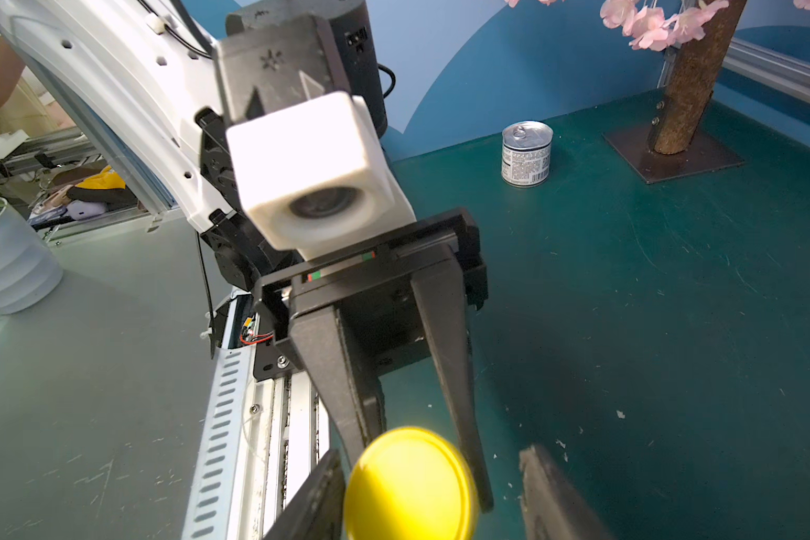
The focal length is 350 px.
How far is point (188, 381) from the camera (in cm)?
40.8
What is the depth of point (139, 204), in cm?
66.7
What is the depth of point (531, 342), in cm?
38.0
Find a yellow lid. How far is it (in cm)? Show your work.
Position in the image: (409, 508)
Edges: (346, 489), (474, 532)
Size in the image = √((474 − 346)² + (532 − 489)²) = 135 px
Physical size ≈ 3.2 cm
Distance = focal length × physical size ÷ size in the image = 350 × 3.2 ÷ 135 = 8.3 cm
